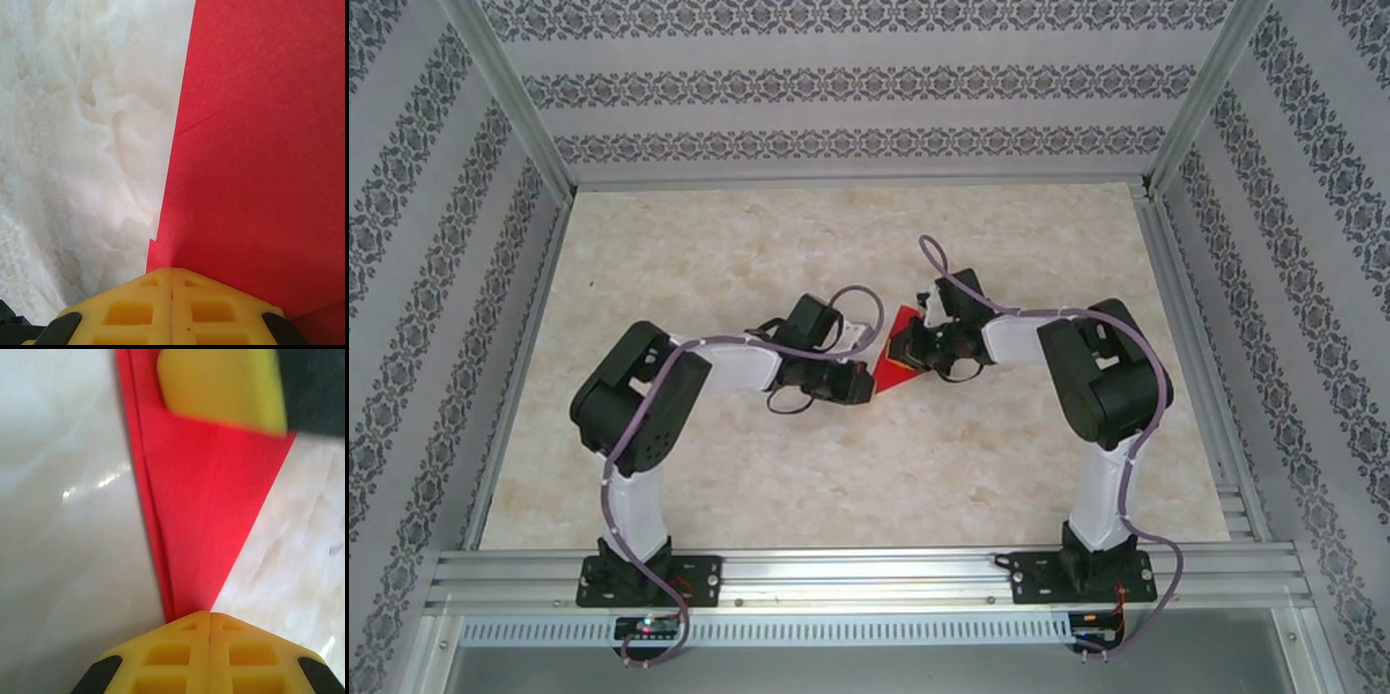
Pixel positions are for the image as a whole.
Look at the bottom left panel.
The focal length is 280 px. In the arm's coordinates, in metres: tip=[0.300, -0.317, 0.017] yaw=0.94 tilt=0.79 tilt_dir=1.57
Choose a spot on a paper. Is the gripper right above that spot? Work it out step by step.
Paper: pixel (205, 493)
Going straight down, the gripper lands at: (205, 624)
Offset right in the picture ≈ -0.001 m
Offset up in the picture ≈ 0.044 m
Picture right, in the arm's axes = (cos(yaw), sin(yaw)) = (cos(0.94), sin(0.94)) = (0.590, 0.808)
Picture up, in the arm's axes = (-sin(yaw), cos(yaw)) = (-0.808, 0.590)
Move = offset right × picture right + offset up × picture up = -0.001 × (0.590, 0.808) + 0.044 × (-0.808, 0.590) = (-0.036, 0.025) m
Target = tip + move = (0.300, -0.317) + (-0.036, 0.025) = (0.264, -0.292) m
Length of the move = √((-0.036)² + 0.025²) = 0.044 m
Lined up (within 0.02 m)? 0.044 ≥ 0.02, so no
